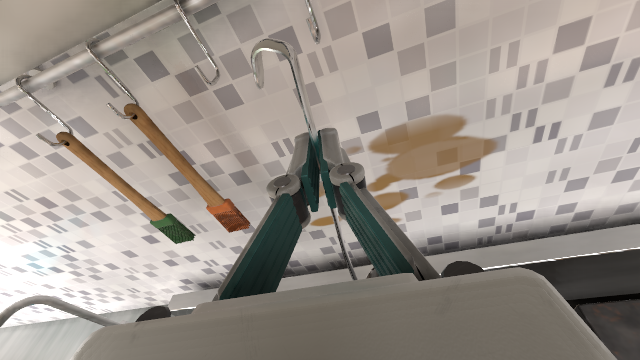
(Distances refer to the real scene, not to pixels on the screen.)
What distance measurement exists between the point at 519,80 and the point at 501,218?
262 millimetres

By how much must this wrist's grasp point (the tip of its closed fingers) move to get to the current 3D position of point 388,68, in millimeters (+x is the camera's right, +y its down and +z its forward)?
(75, -106, 114)

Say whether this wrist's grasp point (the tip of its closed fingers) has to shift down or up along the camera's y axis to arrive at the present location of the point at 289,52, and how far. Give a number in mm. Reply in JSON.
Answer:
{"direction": "up", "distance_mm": 48}

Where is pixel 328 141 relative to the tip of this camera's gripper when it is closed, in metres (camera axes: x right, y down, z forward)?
(0.006, -0.008, -0.015)

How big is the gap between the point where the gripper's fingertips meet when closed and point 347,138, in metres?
0.187

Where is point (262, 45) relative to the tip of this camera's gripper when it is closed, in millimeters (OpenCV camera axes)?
(-27, -50, -44)

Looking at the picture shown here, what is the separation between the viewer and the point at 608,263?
1.338 feet

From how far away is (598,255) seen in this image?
393 mm

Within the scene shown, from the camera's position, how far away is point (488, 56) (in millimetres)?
274

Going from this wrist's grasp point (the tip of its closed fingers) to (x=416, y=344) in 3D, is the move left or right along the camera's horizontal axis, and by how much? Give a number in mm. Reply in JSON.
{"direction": "right", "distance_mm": 16}

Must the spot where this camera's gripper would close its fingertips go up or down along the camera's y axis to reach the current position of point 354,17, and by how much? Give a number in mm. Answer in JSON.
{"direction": "up", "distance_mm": 142}

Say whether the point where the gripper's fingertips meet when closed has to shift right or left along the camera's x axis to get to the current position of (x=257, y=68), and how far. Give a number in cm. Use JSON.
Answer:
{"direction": "left", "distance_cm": 3.3}

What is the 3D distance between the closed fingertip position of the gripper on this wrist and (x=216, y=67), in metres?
0.149

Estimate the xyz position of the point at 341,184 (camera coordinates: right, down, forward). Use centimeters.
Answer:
(1.0, 0.2, 11.7)

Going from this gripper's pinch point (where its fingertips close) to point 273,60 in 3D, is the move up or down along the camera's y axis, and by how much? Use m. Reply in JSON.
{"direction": "up", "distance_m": 0.114}

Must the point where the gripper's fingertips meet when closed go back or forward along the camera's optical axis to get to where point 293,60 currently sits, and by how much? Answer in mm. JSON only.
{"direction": "back", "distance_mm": 40}

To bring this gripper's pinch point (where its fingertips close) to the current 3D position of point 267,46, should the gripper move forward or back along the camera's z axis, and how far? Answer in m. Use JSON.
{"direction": "back", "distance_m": 0.044}

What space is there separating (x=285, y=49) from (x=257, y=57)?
0.065 ft

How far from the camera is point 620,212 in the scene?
0.439m
